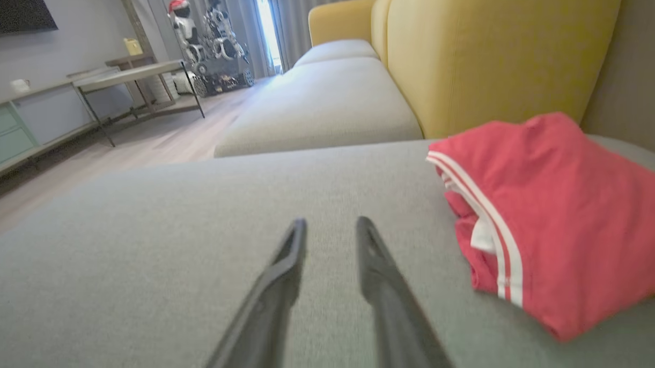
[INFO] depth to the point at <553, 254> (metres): 0.172
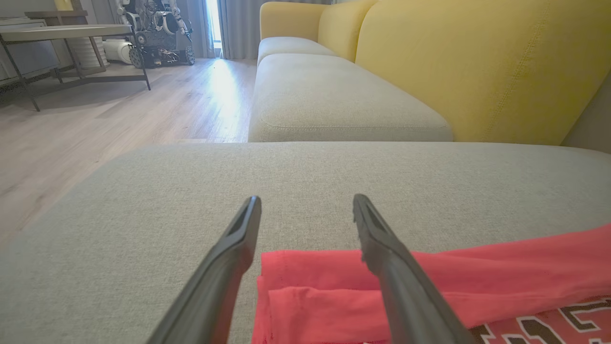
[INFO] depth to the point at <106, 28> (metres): 1.484
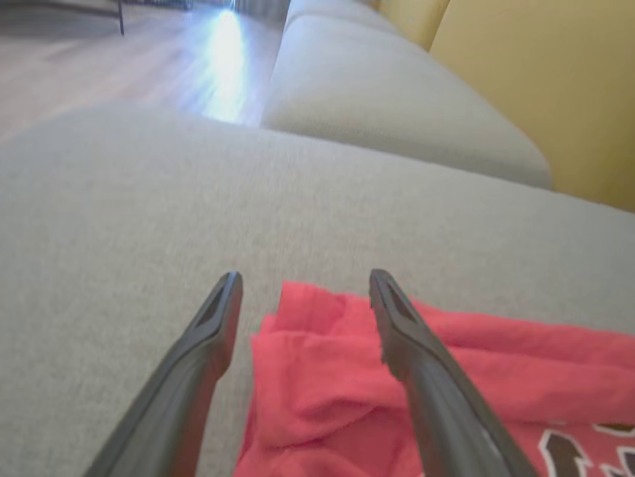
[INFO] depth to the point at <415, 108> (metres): 0.609
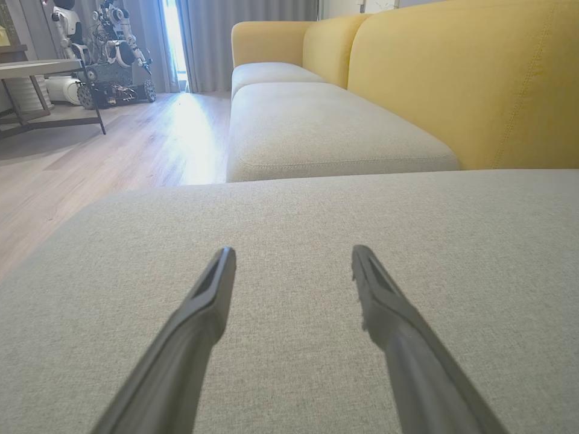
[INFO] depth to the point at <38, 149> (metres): 1.770
